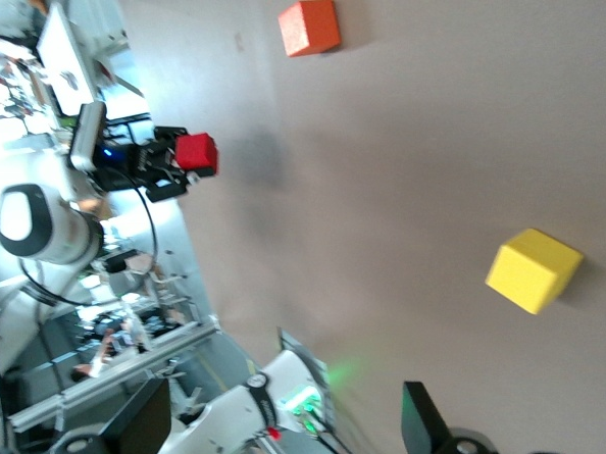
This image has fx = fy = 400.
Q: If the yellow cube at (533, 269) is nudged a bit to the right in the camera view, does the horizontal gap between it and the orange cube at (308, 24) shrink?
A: No.
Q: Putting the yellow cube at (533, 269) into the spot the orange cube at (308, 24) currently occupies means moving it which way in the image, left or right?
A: Left.
